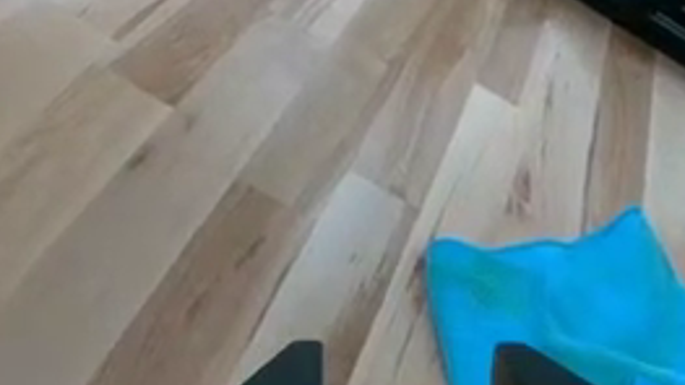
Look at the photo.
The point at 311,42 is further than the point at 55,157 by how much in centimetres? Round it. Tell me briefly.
By about 14 centimetres.
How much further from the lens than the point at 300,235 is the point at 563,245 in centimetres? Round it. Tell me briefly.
Around 7 centimetres deeper.
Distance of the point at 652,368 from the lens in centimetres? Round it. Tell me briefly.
Estimated at 40 centimetres.
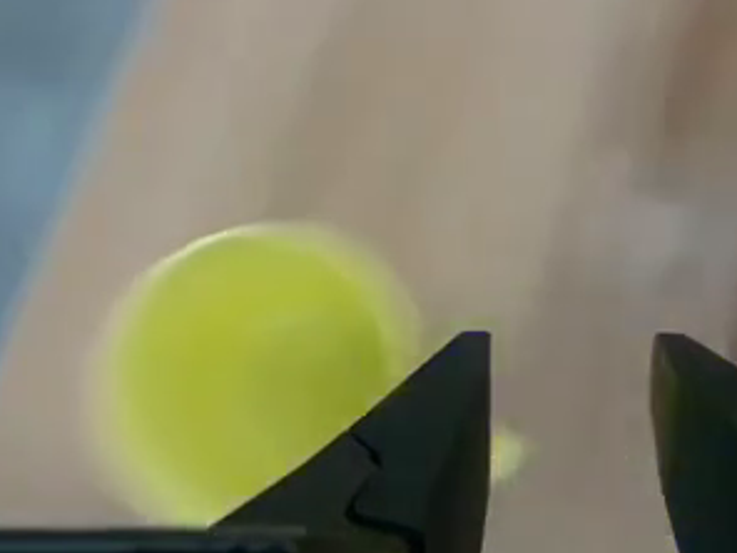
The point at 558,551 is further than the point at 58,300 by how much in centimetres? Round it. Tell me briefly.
By about 9 centimetres.
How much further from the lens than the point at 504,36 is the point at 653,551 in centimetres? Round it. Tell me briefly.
Around 8 centimetres deeper.
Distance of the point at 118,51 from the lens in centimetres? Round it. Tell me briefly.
Estimated at 142 centimetres.
